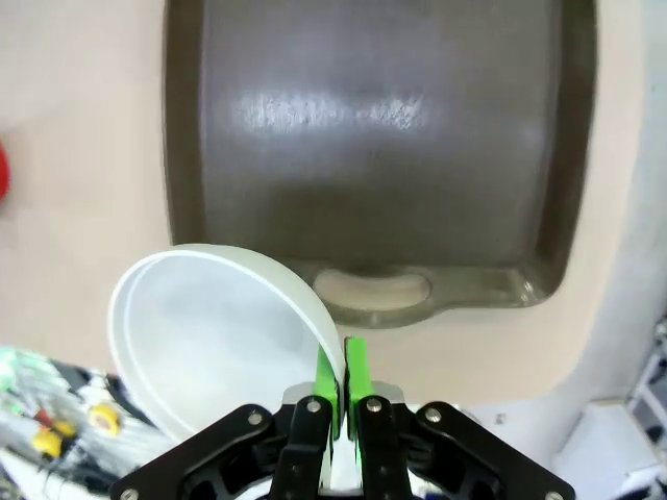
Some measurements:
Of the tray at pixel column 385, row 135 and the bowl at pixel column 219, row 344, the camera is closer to the bowl.
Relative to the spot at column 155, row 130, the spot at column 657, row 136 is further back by 70.2 cm.
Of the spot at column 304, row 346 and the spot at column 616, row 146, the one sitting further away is the spot at column 616, row 146.
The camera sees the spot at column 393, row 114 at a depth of 23.4 cm.
